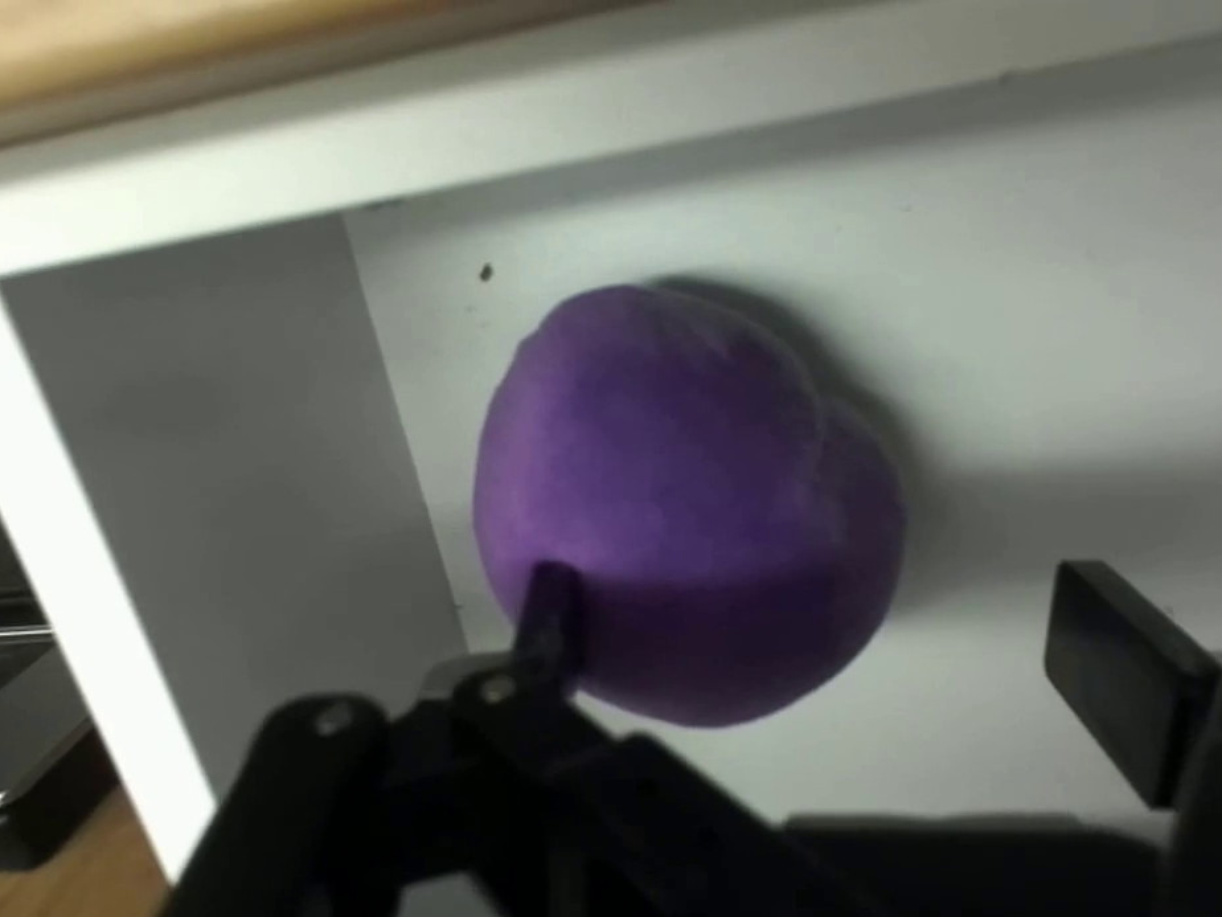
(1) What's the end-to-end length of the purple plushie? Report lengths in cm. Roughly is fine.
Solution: 8cm
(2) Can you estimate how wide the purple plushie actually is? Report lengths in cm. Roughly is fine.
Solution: 5cm
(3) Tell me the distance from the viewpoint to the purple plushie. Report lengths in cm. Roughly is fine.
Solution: 15cm
